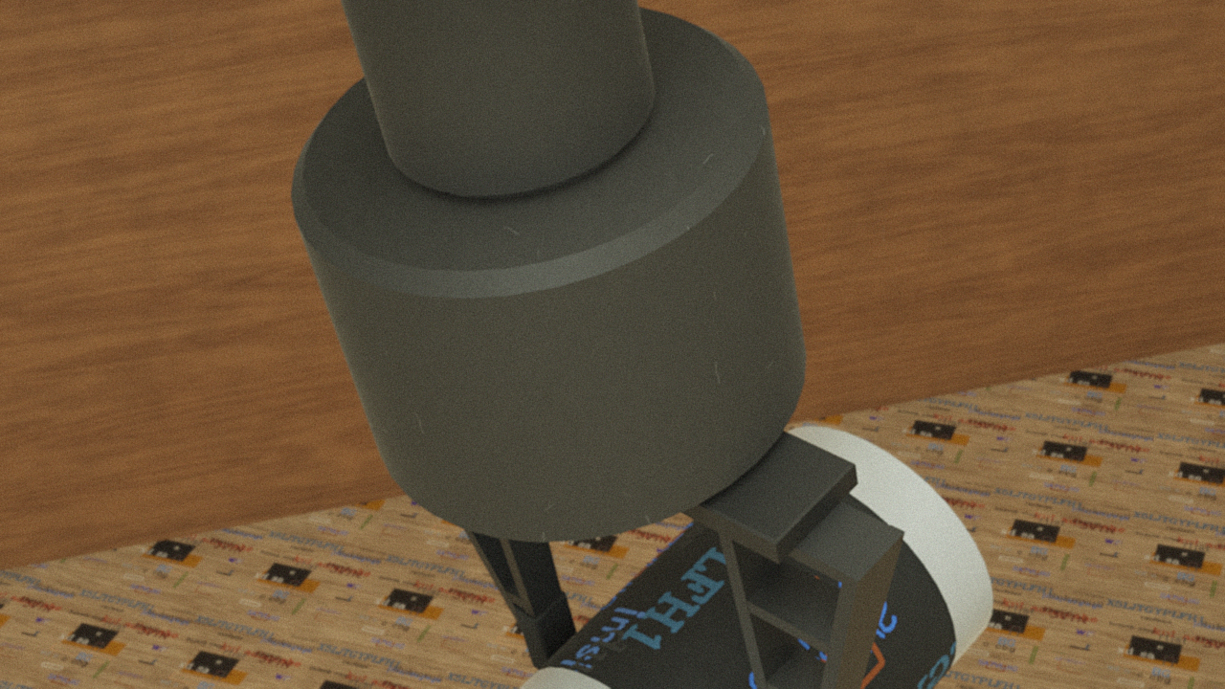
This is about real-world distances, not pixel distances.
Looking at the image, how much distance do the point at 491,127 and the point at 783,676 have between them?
136 millimetres

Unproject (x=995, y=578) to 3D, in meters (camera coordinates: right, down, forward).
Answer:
(0.403, 0.246, 2.056)

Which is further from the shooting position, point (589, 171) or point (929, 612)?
point (929, 612)

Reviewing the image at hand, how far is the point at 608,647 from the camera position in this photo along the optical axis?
0.42m

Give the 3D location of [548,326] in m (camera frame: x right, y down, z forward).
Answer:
(-0.010, -0.003, 0.307)

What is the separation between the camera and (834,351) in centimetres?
228.1

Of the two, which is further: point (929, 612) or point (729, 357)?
point (929, 612)

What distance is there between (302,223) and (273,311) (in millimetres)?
1811

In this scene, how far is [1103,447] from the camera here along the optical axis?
87.88 inches

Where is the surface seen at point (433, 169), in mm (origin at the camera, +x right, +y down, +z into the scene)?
(-29, -28, 314)

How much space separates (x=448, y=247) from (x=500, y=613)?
1795mm

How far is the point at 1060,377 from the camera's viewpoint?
92.76 inches

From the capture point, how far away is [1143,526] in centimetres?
210.7

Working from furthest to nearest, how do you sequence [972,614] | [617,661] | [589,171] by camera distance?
1. [972,614]
2. [617,661]
3. [589,171]

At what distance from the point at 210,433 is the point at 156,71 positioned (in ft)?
1.43

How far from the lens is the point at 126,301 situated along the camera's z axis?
2068 millimetres

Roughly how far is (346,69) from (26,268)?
0.40m

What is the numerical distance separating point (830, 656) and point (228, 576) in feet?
6.17

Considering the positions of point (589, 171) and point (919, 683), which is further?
point (919, 683)

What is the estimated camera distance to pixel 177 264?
2.06 m

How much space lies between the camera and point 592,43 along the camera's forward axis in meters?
0.30

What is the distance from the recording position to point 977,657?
1957mm

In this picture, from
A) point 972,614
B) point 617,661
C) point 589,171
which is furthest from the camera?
point 972,614
